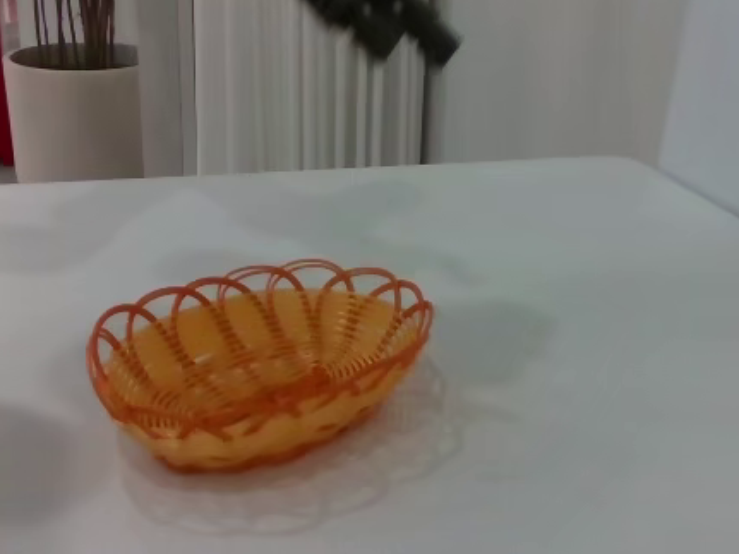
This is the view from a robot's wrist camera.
* **depth of the basket at 258,362:** 52.2 centimetres
* **depth at the spot at pixel 367,407:** 47.1 centimetres
* **the spot at pixel 246,467 distance to camera:** 44.8 centimetres
